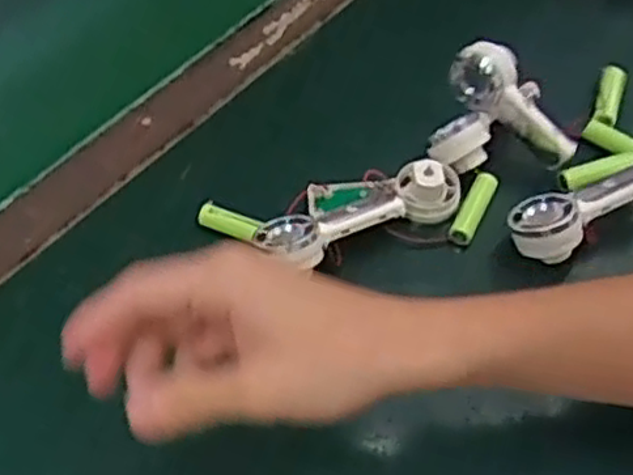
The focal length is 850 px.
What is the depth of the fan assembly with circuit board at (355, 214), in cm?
51.6
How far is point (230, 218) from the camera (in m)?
0.520
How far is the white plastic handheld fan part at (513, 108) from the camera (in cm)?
53.2
